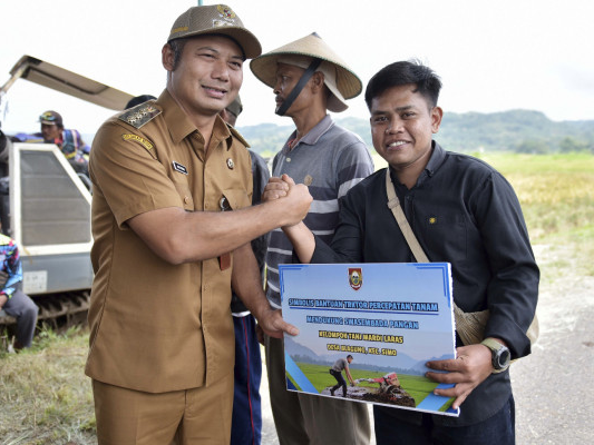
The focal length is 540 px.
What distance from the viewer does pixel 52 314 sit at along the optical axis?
20.5 ft

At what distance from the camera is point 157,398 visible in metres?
1.87

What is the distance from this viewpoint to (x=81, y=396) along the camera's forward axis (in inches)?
161

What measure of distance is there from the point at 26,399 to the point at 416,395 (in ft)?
11.3

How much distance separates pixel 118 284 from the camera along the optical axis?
6.08 feet

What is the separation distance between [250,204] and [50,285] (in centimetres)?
443

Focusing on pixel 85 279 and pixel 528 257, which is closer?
pixel 528 257

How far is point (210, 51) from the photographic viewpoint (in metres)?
2.00

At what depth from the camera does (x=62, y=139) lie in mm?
6931

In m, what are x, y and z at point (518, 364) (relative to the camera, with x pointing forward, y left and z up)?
(4.91, -2.02, -1.30)

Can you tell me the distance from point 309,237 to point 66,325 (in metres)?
5.63

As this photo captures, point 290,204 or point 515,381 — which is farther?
point 515,381

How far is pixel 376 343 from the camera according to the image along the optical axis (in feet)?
5.51

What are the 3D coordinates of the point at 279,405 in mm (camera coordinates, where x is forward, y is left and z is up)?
(2822, 94, -964)

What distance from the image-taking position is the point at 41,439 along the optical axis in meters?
3.35

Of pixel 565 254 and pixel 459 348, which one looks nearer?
pixel 459 348

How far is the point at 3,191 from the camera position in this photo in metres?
6.28

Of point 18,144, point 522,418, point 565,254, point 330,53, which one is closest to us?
point 330,53

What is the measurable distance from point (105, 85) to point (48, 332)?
298cm

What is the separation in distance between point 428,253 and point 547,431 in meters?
2.53

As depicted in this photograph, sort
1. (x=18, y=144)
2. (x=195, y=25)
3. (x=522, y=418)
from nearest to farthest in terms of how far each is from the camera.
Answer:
1. (x=195, y=25)
2. (x=522, y=418)
3. (x=18, y=144)

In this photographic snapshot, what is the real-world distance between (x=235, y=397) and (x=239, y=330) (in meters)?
0.35

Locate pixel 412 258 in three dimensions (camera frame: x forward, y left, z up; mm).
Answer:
(1897, -409, -128)
